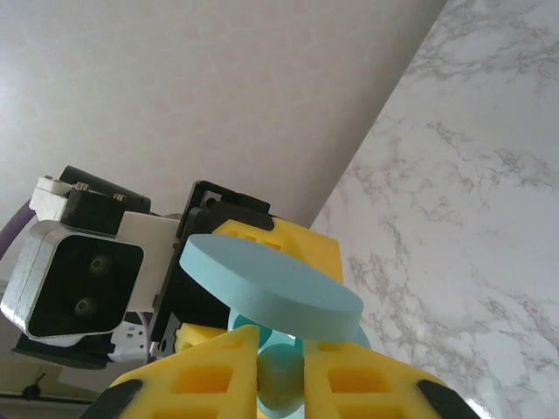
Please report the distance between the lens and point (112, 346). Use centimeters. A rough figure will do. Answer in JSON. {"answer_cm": 47}
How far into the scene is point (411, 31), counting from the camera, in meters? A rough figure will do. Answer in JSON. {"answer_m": 0.70}
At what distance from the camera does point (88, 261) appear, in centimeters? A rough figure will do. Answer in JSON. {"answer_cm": 14}
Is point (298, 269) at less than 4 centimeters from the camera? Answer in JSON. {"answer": false}
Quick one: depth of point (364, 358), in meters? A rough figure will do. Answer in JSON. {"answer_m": 0.07}
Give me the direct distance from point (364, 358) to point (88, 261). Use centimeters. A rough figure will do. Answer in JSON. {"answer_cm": 11}
